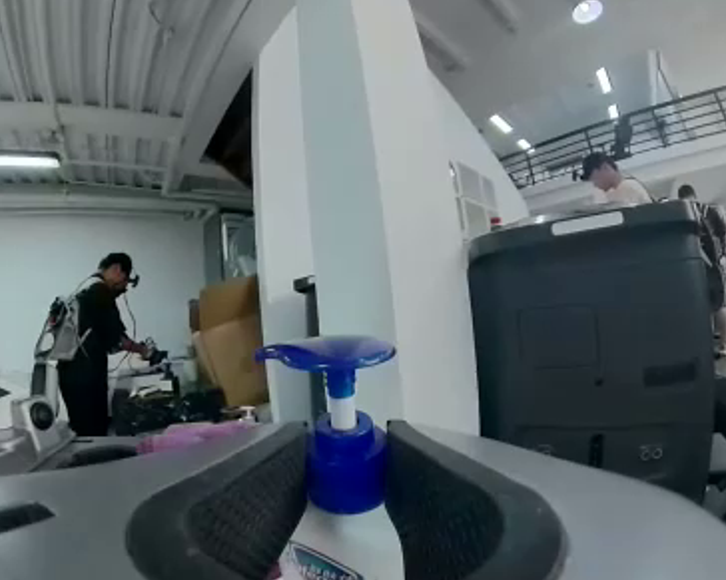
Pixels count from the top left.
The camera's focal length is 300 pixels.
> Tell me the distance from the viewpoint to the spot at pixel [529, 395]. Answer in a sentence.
That's 58.1 cm.
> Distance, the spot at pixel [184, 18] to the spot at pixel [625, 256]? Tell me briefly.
roughly 224.0 cm
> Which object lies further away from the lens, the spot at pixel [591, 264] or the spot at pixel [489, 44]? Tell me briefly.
The spot at pixel [489, 44], I'd say.
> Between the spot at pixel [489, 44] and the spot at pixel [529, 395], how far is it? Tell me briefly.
Looks like 567.6 cm.
